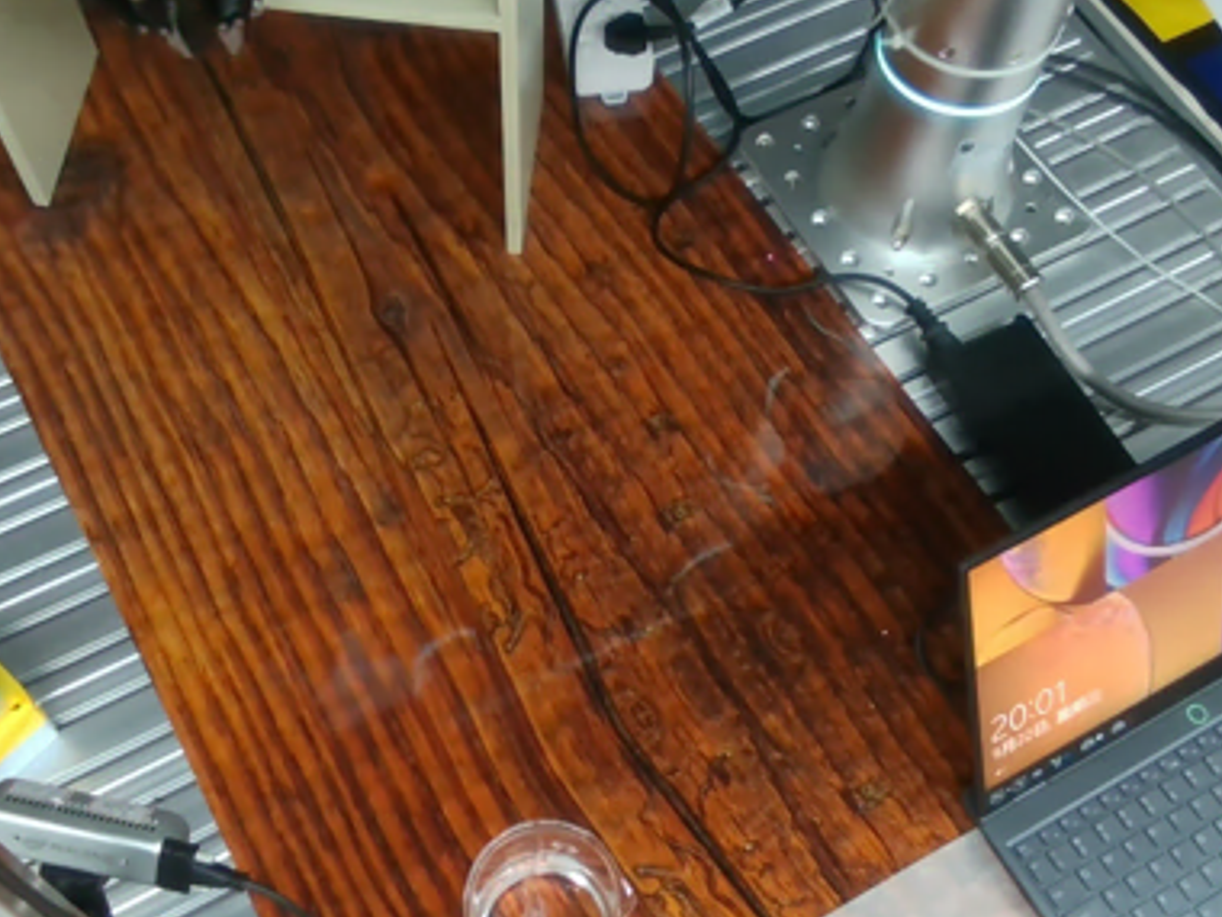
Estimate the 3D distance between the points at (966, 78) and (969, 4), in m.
0.068
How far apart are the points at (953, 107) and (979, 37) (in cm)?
7.1
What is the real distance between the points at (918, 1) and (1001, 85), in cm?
9.0
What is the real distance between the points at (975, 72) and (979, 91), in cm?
2.1
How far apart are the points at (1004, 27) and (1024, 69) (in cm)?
5.8
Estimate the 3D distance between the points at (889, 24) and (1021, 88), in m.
0.107
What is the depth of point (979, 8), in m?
0.993
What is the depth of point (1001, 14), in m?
0.995
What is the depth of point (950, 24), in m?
1.016
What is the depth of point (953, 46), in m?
1.030
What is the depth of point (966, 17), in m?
1.004
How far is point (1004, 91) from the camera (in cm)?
106.8
